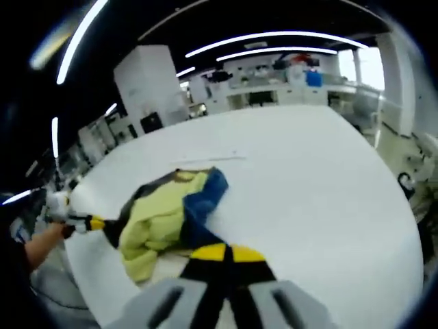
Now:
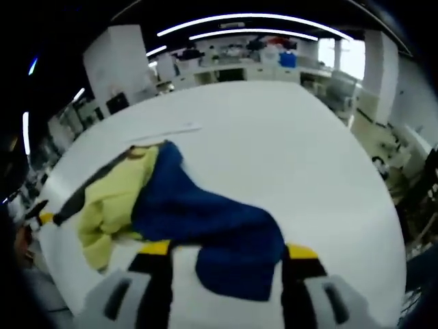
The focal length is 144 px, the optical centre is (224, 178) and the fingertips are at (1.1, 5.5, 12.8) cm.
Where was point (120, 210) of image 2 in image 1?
[170, 229]
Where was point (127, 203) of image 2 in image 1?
[177, 223]
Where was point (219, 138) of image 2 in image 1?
[263, 167]
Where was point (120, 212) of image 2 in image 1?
[169, 230]
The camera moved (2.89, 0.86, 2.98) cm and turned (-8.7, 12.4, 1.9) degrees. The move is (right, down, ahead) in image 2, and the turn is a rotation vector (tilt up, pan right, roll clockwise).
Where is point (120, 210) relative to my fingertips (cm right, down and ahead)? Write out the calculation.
Match in image 1: (170, 229)
Lens distortion: too large to triangulate
Depth by eye ≈ 16.5 cm
Right of the camera ≈ -15.2 cm
Down from the camera ≈ 4.7 cm
Offset = (right, down, depth) − fingertips = (-15.2, 4.7, 16.5) − (1.1, 5.5, 12.8) = (-16.3, -0.8, 3.7) cm
Would the fingertips close on that exact spot? no
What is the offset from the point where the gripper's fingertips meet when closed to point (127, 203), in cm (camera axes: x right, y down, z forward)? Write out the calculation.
Match in image 1: (177, 223)
Lens distortion: too large to triangulate
Depth by eye ≈ 17.3 cm
Right of the camera ≈ -14.2 cm
Down from the camera ≈ 3.7 cm
Offset = (right, down, depth) − fingertips = (-14.2, 3.7, 17.3) − (1.1, 5.5, 12.8) = (-15.3, -1.8, 4.5) cm
Would the fingertips close on that exact spot? no
